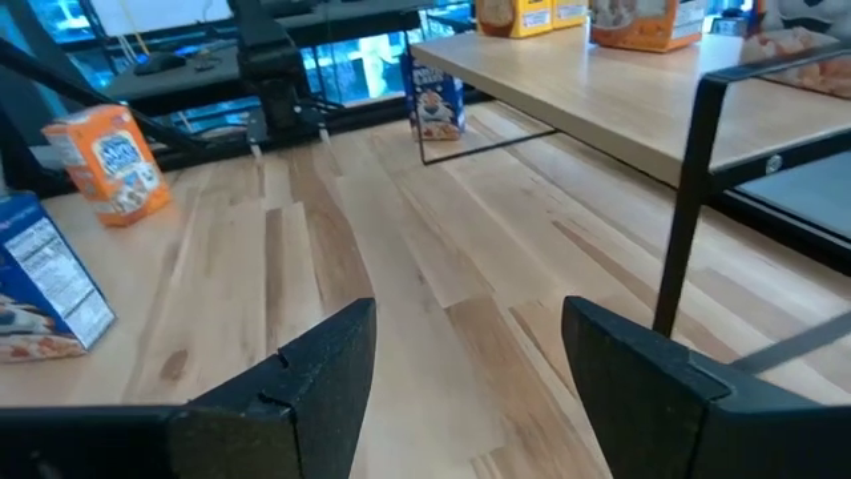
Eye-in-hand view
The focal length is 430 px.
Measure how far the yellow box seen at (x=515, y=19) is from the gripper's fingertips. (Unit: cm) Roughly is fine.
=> Approx. 39 centimetres.
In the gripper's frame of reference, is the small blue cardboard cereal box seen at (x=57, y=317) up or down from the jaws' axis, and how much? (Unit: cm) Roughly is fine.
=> Down 11 centimetres.
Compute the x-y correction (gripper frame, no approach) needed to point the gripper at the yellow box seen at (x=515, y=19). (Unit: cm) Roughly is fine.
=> Right 7 centimetres, up 11 centimetres.
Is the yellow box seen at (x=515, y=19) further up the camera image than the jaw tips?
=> Yes.
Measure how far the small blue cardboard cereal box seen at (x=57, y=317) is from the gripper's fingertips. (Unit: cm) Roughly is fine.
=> Approx. 35 centimetres.
